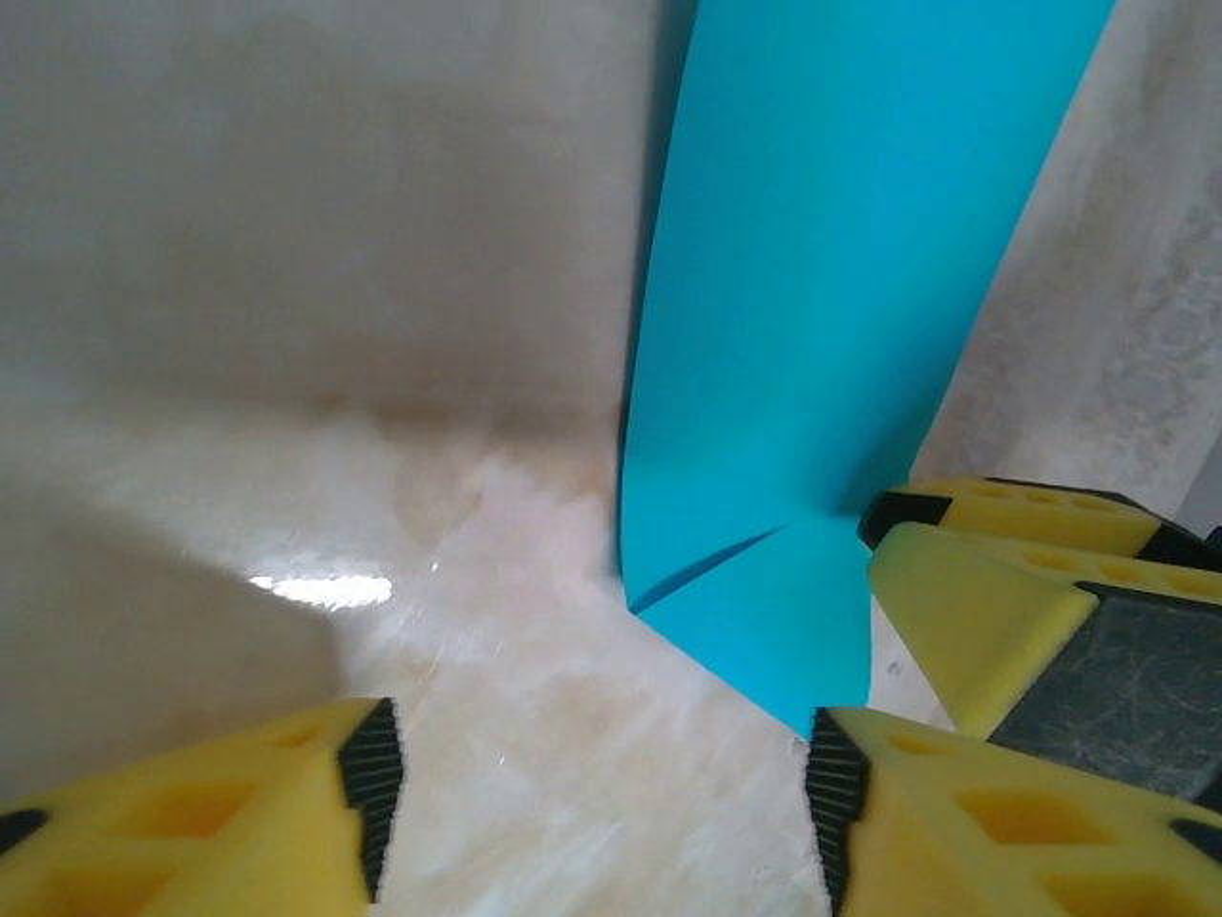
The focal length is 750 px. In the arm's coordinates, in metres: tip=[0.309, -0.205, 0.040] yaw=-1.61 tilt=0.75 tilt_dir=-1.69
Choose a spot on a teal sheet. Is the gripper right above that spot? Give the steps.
Teal sheet: at (860, 142)
Going straight down, the gripper lands at: (485, 633)
Gap right in the picture ≈ 0.077 m
Gap up in the picture ≈ 0.062 m
Picture right, in the arm's axes = (cos(yaw), sin(yaw)) = (cos(-1.61), sin(-1.61)) = (-0.039, -0.999)
Picture up, in the arm's axes = (-sin(yaw), cos(yaw)) = (0.999, -0.039)
Move = gap right * picture right + gap up * picture up = 0.077 * (-0.039, -0.999) + 0.062 * (0.999, -0.039) = (0.059, -0.079) m
Goal = tip + move = (0.309, -0.205) + (0.059, -0.079) = (0.368, -0.284) m
Distance to move = sqrt(0.059^2 + (-0.079)^2) = 0.099 m
Lined up (within 0.02 m)? 0.099 >= 0.02, so no
